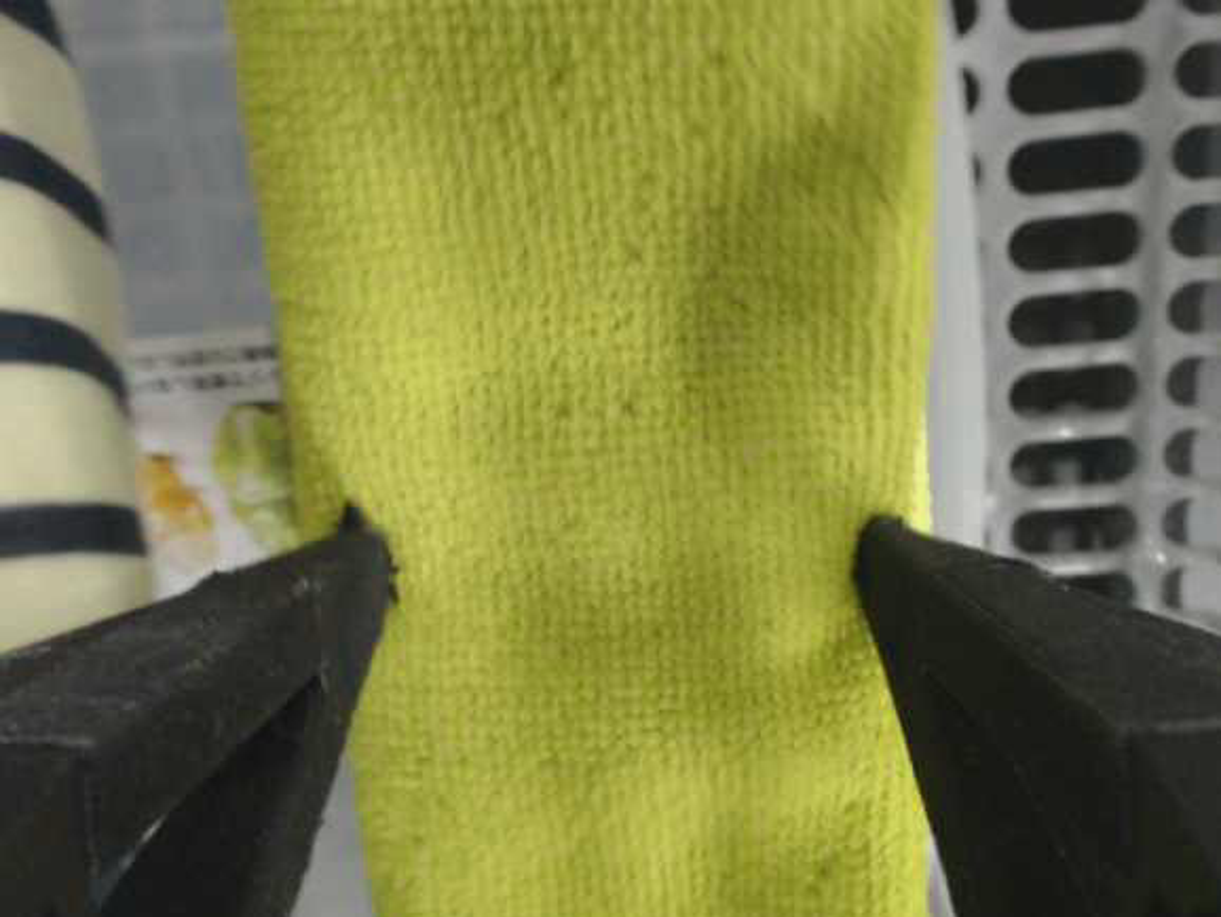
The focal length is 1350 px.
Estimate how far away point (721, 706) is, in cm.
14.4
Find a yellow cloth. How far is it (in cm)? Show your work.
Location: (603, 423)
Edge pixels: (298, 481), (926, 481)
Span in the image = 926 - 298 = 628 px
Physical span ≈ 7.4 cm
Depth = focal length · physical span / span in the image = 1350 · 7.4 / 628 = 15.9 cm
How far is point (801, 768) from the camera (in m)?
0.145
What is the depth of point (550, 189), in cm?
14.7
